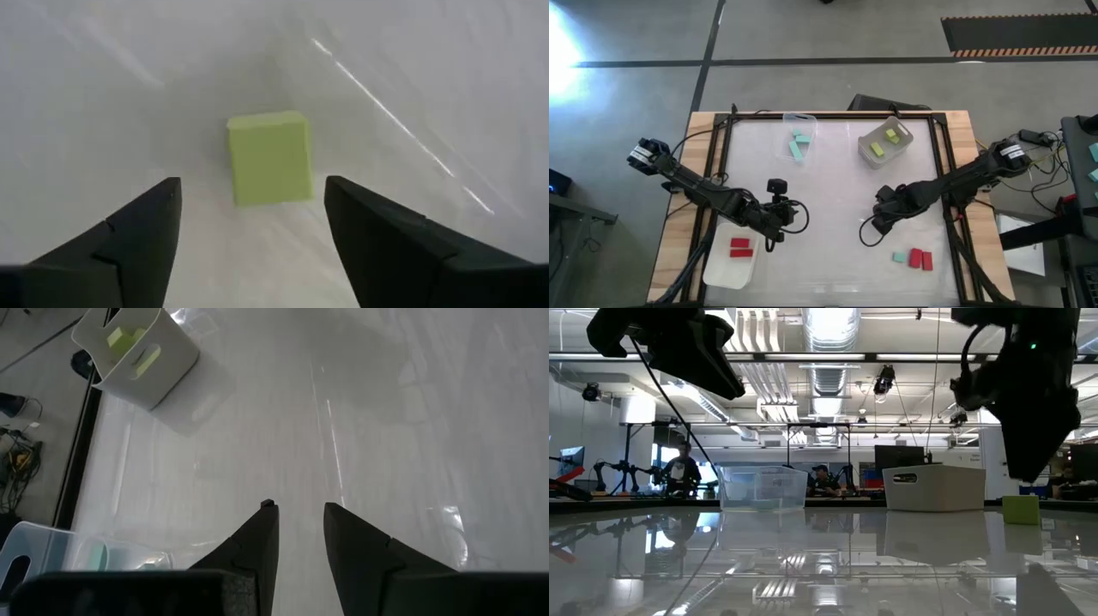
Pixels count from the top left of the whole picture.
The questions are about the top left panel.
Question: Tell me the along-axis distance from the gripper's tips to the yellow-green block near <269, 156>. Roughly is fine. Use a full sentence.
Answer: To be level with the yellow-green block near <269, 156>, the gripper must still advance 2 centimeters.

